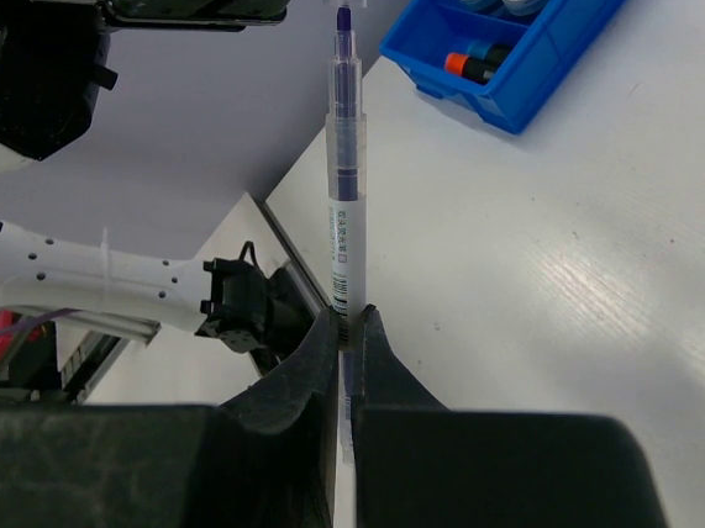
Operator: The spot at pixel x=650, y=380 vs the spot at pixel x=59, y=123: how much deeper into the scene is the first? A rough figure will do.
Robot: Approx. 4 inches.
Operator: The spot at pixel x=598, y=316 vs the spot at pixel x=122, y=496: how much deeper into the scene is the first? A rough figure will do.
Robot: Approx. 14 inches.
Operator: The spot at pixel x=658, y=5 vs the spot at pixel x=698, y=508: how much deeper into the scene is the first? A rough figure will do.
Robot: Approx. 6 inches.
Operator: Find the depth of the spot at pixel x=551, y=371. A rough figure will do.
Robot: Approx. 16 inches.
